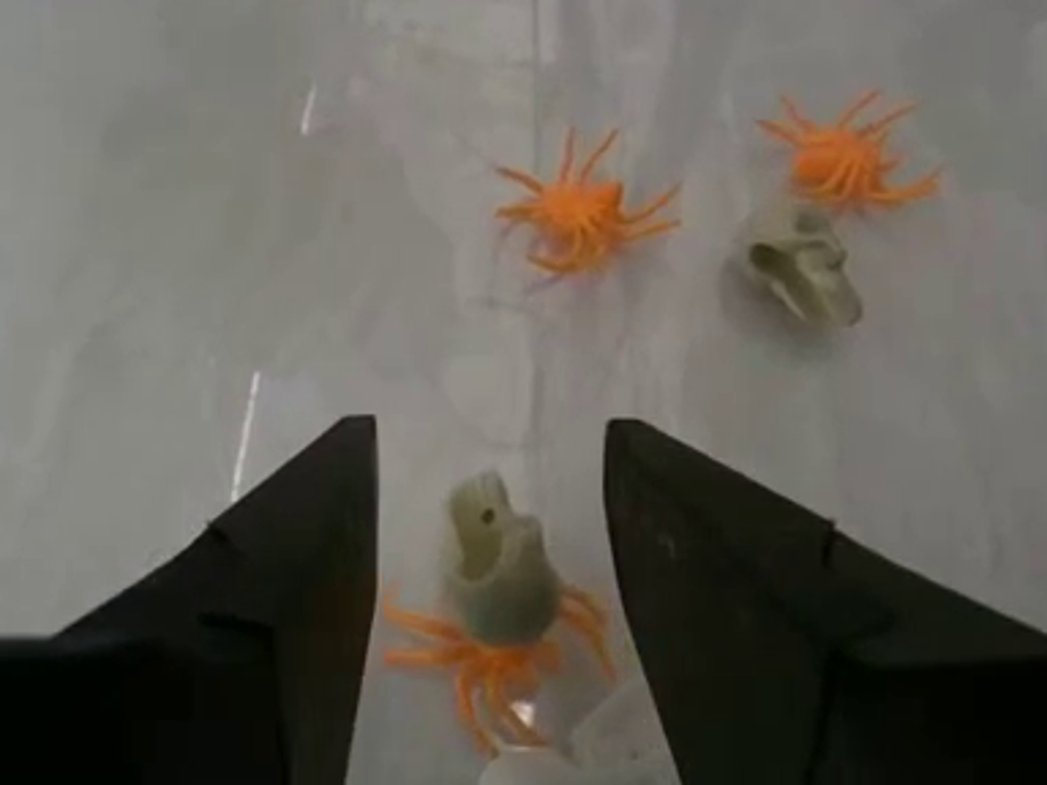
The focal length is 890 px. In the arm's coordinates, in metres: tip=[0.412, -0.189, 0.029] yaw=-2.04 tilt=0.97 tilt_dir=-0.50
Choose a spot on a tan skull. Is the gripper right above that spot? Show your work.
Tan skull: at (494, 560)
Where the gripper would land: (478, 522)
Error right in the picture ≈ 0.003 m
Error up in the picture ≈ -0.005 m
Picture right, in the arm's axes = (cos(yaw), sin(yaw)) = (cos(-2.04), sin(-2.04)) = (-0.452, -0.892)
Picture up, in the arm's axes = (-sin(yaw), cos(yaw)) = (0.892, -0.452)
Move = error right * picture right + error up * picture up = 0.003 * (-0.452, -0.892) + (-0.005) * (0.892, -0.452) = (-0.006, 0.000) m
New position = tip + move = (0.412, -0.189) + (-0.006, 0.000) = (0.406, -0.189) m
Distance to move = sqrt((-0.006)^2 + 0.000^2) = 0.006 m
Lined up (within 0.02 m)? 0.006 < 0.02, so yes
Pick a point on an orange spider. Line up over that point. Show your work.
Orange spider: at (473, 663)
Where the gripper would land: (478, 522)
Error right in the picture ≈ -0.001 m
Error up in the picture ≈ -0.018 m
Picture right, in the arm's axes = (cos(yaw), sin(yaw)) = (cos(-2.04), sin(-2.04)) = (-0.452, -0.892)
Picture up, in the arm's axes = (-sin(yaw), cos(yaw)) = (0.892, -0.452)
Move = error right * picture right + error up * picture up = -0.001 * (-0.452, -0.892) + (-0.018) * (0.892, -0.452) = (-0.016, 0.009) m
New position = tip + move = (0.412, -0.189) + (-0.016, 0.009) = (0.396, -0.180) m
Distance to move = sqrt((-0.016)^2 + 0.009^2) = 0.018 m
Lined up to begin with (within 0.02 m)? 0.018 < 0.02, so yes
